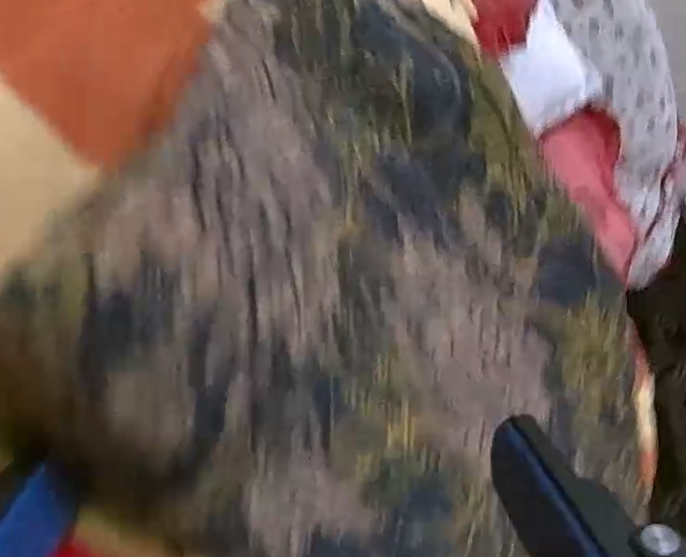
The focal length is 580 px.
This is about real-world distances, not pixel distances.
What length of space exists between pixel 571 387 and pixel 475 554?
0.199m

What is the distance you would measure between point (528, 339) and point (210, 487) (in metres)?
0.247

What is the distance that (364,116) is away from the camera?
0.240 metres

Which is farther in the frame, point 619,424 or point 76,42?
point 619,424

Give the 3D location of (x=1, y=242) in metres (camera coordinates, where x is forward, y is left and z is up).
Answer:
(0.097, 0.066, 0.007)

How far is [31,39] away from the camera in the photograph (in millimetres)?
111

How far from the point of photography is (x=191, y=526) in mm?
110

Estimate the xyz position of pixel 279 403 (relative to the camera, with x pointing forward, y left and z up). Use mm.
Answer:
(137, 15, -31)

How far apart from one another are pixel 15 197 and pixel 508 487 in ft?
0.377

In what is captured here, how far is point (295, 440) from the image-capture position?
0.459 feet

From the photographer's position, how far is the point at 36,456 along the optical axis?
0.085 metres

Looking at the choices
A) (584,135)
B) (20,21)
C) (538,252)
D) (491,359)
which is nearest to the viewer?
(20,21)

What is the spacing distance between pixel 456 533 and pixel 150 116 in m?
0.164

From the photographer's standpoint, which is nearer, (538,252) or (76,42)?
(76,42)

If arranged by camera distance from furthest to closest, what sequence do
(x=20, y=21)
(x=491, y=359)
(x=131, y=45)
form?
1. (x=491, y=359)
2. (x=131, y=45)
3. (x=20, y=21)

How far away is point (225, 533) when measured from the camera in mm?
116

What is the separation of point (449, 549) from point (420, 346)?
7.7cm

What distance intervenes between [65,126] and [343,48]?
150mm

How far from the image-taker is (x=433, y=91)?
0.275 meters

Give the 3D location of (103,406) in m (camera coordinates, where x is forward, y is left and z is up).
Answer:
(0.087, 0.039, -0.022)

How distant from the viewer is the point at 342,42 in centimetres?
23.6

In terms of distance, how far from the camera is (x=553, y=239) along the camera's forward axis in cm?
35.1

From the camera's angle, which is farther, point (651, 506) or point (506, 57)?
point (651, 506)
